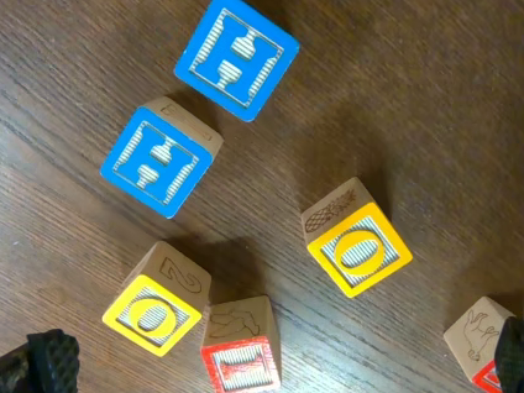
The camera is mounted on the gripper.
i want the blue-edged cube at x=166, y=150 where the block at x=240, y=53 is. how far left/right, up/down and forward/back in camera terms? (Unit: cm) Use signs: + is right and up and forward.
[+2.6, +2.9, -1.1]
Robot gripper fingers open to 4 cm: is the block at x=240, y=53 narrow enough to fit between them?
yes
